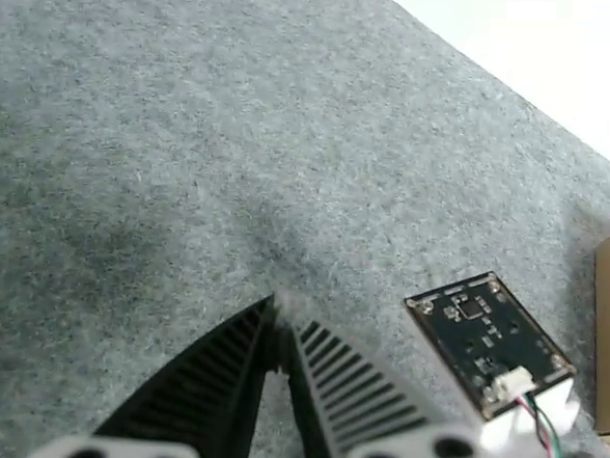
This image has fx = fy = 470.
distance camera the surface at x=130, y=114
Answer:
Roughly 0.285 metres.
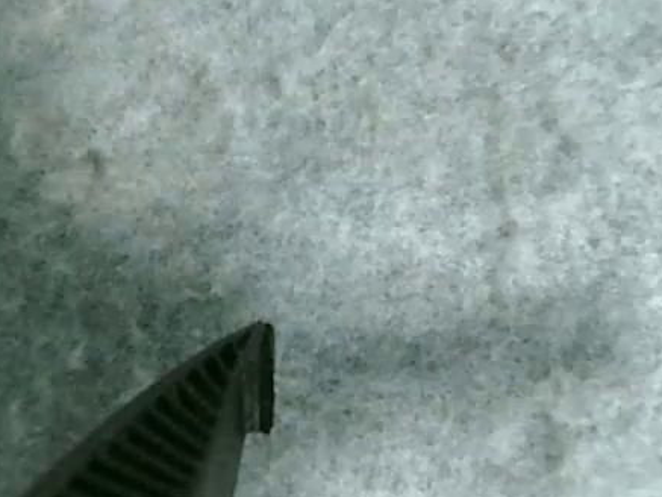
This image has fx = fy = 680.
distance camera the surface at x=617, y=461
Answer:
Roughly 0.132 metres.
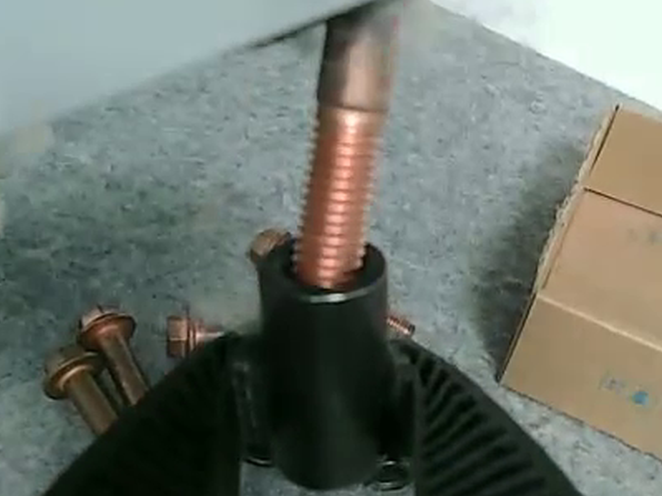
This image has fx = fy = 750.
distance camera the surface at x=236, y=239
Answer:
Roughly 0.329 metres.
